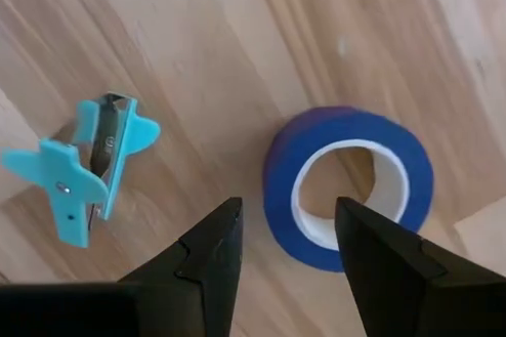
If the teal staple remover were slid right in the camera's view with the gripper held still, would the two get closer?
yes
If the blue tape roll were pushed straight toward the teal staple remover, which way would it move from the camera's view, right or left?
left
